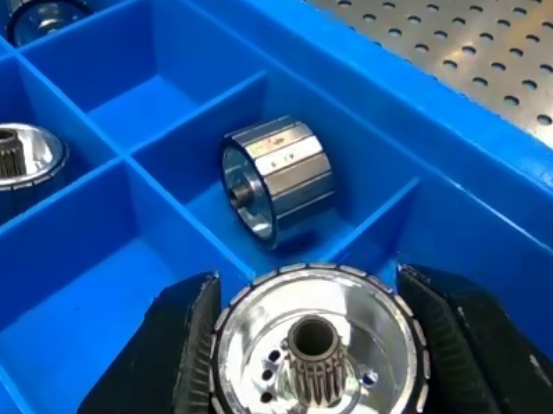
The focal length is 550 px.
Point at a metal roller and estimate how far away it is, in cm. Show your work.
Pixel: (275, 163)
Opposite edges: (260, 126), (298, 238)
Span in pixels = √((298 − 260)² + (238 − 126)²) = 118 px
Real span ≈ 3.3 cm
Distance = focal length × real span / span in pixels = 550 × 3.3 / 118 = 15.4 cm
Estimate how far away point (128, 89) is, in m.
0.203
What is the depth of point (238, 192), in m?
0.166
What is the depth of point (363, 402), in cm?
8.4
